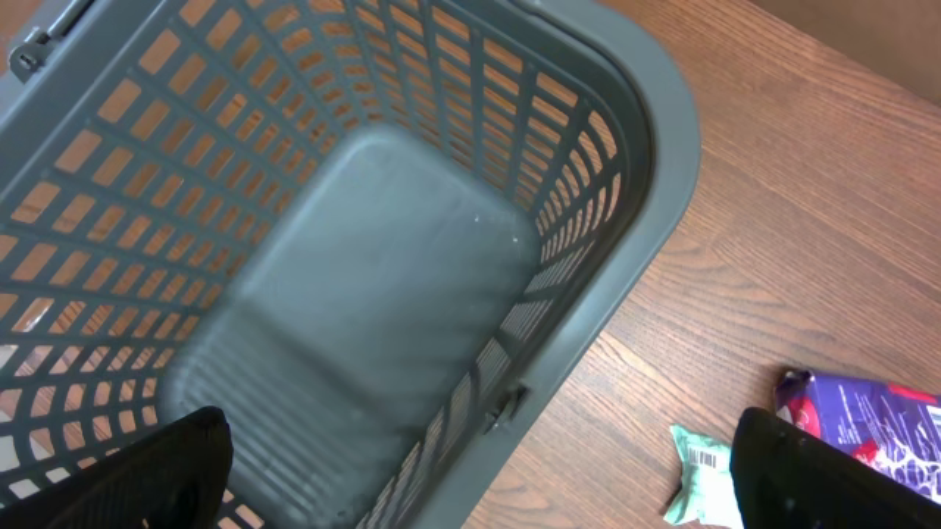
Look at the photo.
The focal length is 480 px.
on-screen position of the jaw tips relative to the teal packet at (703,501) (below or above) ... above
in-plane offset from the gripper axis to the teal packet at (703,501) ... right 0.206 m and down 0.303 m
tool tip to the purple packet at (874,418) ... 0.440 m
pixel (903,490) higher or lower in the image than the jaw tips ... lower
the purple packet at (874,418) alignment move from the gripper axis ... right 0.323 m and down 0.204 m
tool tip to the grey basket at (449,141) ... 0.364 m
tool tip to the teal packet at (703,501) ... 0.426 m
